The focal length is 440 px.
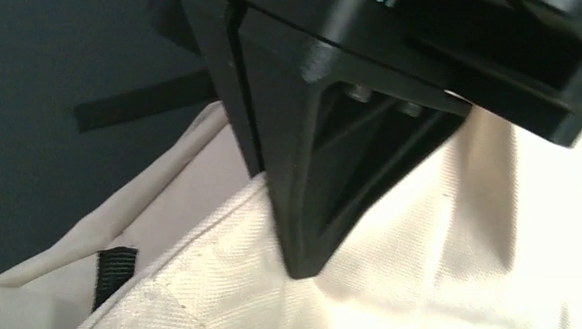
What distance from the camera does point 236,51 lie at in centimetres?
8.4

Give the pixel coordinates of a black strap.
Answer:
(112,273)

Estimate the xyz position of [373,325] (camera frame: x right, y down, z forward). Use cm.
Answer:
(2.8, 5.4, 15.0)

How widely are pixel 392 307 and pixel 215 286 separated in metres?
0.067

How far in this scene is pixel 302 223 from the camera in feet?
0.377

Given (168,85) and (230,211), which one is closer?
(230,211)

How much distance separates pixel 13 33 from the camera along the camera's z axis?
39.2 cm

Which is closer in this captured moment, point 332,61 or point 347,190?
point 332,61

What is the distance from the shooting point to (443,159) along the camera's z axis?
0.450 ft

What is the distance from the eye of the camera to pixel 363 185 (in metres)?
0.118

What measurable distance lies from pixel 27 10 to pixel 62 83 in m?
0.090

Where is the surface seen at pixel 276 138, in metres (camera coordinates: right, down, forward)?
(-0.003, -0.005, 0.088)

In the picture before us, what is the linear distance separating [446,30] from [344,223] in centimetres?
6.7

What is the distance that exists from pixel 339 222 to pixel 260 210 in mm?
27

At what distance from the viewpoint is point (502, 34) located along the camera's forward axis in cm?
7.3

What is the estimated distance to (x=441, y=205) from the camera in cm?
13.9

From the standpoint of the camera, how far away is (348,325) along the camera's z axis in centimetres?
14.9

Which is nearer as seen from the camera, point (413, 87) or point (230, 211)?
point (413, 87)
